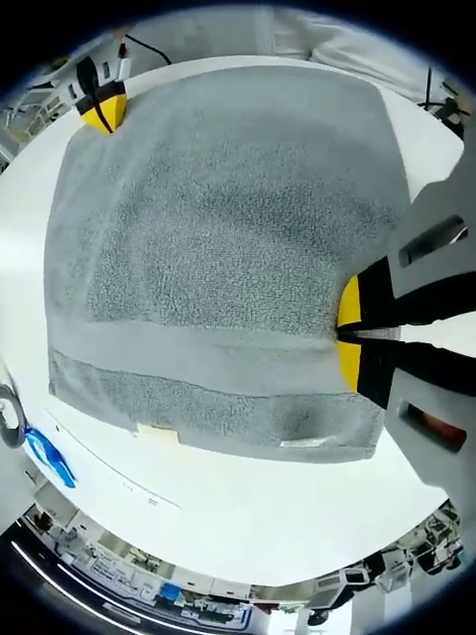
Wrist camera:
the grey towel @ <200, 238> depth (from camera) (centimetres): 12
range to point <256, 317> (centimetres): 12
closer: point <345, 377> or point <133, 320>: point <345, 377>
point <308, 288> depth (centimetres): 11
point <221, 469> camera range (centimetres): 16
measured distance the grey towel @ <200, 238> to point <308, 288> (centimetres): 7
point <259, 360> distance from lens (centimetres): 13
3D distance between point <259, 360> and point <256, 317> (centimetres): 3
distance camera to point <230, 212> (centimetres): 11
